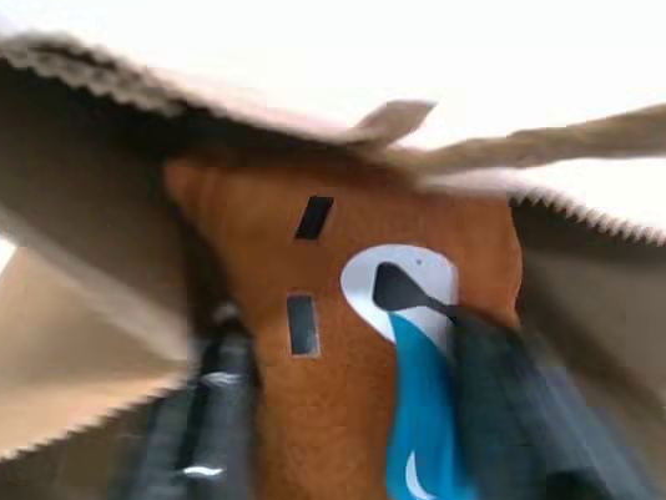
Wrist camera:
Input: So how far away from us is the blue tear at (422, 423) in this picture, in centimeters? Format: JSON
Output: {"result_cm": 9}
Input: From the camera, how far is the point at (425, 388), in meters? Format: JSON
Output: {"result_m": 0.09}
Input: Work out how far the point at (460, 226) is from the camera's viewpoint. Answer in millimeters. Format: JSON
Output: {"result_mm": 100}
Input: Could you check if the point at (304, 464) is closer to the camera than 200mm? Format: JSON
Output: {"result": true}
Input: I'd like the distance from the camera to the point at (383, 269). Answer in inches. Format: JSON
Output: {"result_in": 4}
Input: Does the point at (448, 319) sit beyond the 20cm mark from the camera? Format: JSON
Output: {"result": false}
